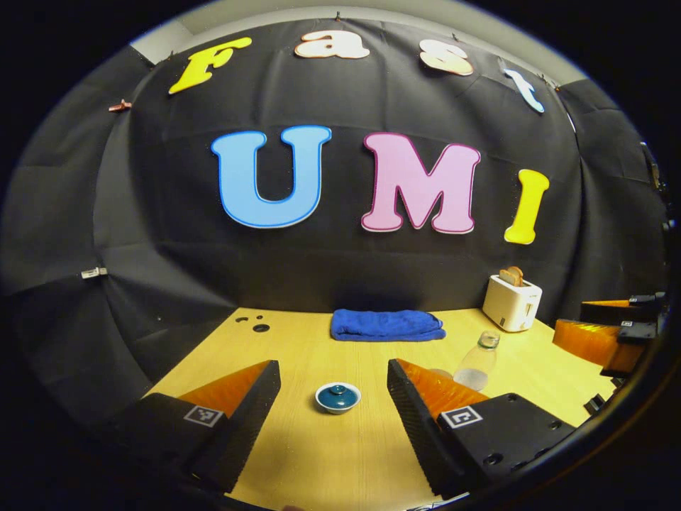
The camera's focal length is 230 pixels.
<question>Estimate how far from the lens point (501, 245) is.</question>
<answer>About 66 cm.</answer>
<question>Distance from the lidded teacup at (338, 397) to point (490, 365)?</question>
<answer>Approximately 28 cm.</answer>
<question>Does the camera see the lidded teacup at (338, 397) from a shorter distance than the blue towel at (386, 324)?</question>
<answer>yep</answer>
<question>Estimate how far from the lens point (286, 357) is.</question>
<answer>Estimated at 51 cm.</answer>
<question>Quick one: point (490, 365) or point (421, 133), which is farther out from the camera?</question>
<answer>Farther: point (421, 133)</answer>
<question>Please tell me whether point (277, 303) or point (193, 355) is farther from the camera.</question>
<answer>That's point (277, 303).</answer>
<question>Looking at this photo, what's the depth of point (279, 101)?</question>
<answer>Looks like 47 cm.</answer>
